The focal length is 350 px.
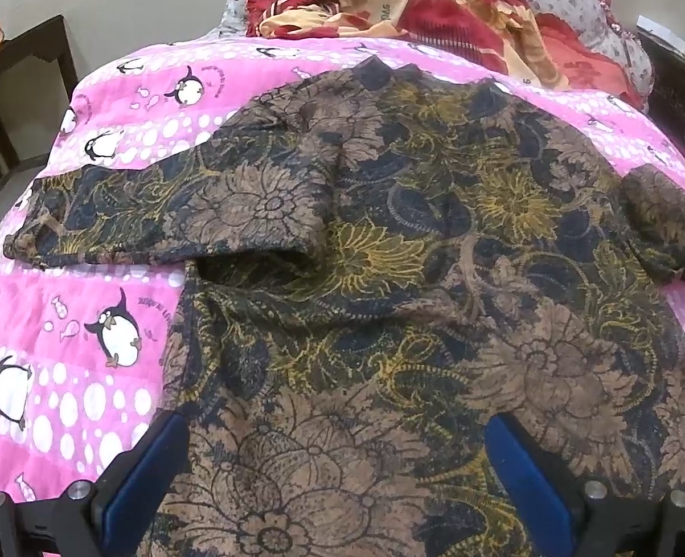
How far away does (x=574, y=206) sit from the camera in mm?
279

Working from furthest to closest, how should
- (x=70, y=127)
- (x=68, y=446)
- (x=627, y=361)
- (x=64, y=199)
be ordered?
(x=70, y=127) > (x=64, y=199) > (x=627, y=361) > (x=68, y=446)

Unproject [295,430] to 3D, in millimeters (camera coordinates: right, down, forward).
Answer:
(-25, 79, 169)

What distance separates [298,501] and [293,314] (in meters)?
0.104

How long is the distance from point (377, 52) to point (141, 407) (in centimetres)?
46.3

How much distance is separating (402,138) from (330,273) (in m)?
0.149

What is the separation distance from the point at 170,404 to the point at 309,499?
0.292 feet

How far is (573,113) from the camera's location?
0.422 m

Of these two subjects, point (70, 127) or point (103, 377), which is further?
point (70, 127)

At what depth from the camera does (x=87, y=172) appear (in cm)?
26.2

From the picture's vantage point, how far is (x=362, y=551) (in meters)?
0.129

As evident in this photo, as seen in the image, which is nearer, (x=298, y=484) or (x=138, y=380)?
(x=298, y=484)

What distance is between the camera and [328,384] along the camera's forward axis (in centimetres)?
18.4

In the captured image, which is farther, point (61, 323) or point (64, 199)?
point (64, 199)

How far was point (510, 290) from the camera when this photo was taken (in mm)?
222

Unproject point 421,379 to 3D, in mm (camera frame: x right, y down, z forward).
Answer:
(44, 55, 185)

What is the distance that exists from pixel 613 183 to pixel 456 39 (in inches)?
21.07

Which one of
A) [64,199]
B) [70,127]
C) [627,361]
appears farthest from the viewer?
[70,127]

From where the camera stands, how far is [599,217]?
0.268 meters

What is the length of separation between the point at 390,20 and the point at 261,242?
67.1 cm

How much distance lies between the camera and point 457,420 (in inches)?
6.72

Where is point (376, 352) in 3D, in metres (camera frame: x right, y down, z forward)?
(0.019, 0.042, 0.194)

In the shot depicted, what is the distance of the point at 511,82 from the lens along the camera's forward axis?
43.7 centimetres
